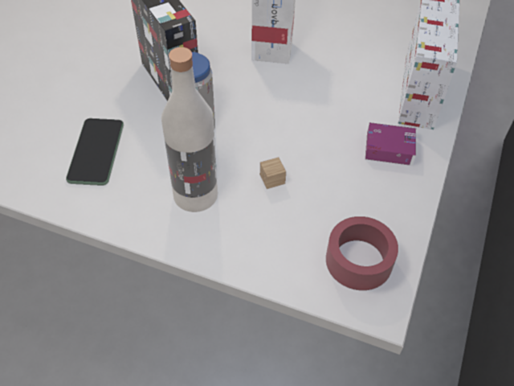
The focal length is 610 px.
Question: What's the camera depth reading for the phone located at [95, 152] (mm)? Return JSON.
Answer: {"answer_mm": 1092}

Question: Find the distance between the box located at [430, 63] and the camera. (Unit: mm) Return JSON.
Answer: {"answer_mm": 1032}

Question: How far would I have to move to get from the block located at [272, 173] to the phone located at [95, 152] in a straight line (mm)? Return JSON.
Answer: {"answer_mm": 321}

Question: Taking depth into account, what's the distance between the spot at pixel [373, 153] and the box located at [430, 63] (mm)? Return JSON.
Answer: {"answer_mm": 178}

Question: Please verify whether the lens is less than 500 mm from the block located at [272, 173]. Return JSON.
Answer: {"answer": false}

Question: What is the depth value of the spot at pixel [373, 153] (mm)? Return JSON.
Answer: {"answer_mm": 1083}

Question: Has the spot at pixel [182, 183] got more than 710 mm of space between it and the camera? Return JSON.
Answer: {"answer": true}

Question: How distant is the spot at pixel [470, 121] from the spot at pixel [385, 145] (mm)? Return JSON.
Answer: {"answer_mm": 1126}

